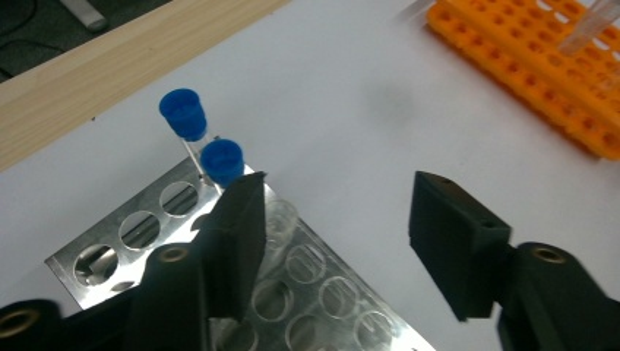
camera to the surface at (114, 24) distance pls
The camera is 44.0 in from the surface at (114, 24).
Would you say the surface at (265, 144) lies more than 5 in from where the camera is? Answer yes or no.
yes
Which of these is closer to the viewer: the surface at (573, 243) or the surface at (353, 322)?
The surface at (353, 322).
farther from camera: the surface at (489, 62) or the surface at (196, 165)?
Farther: the surface at (489, 62)
